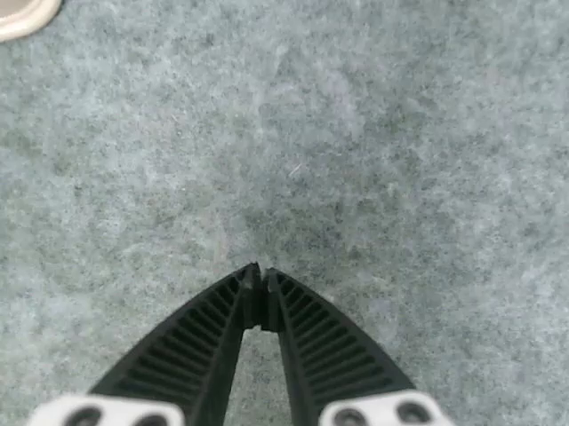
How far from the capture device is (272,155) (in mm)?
138

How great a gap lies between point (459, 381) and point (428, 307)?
0.027m

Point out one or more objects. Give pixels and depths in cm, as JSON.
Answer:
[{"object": "desk", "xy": [399, 133], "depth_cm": 13.8}]

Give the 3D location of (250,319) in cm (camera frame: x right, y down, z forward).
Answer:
(-1.2, 3.1, 11.7)

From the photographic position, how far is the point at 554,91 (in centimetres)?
13.9

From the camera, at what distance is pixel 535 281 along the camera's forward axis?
137mm

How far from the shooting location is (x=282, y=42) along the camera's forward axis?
0.140 meters

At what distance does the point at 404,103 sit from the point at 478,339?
0.085 metres

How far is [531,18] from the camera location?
0.139 metres

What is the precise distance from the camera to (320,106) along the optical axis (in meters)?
0.139

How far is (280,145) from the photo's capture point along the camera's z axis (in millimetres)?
139

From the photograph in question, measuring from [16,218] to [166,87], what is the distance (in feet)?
0.227

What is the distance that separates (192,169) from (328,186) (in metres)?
0.047

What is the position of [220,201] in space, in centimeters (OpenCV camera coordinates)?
(-2.5, -0.4, 13.8)

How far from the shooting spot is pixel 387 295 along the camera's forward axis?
0.449ft
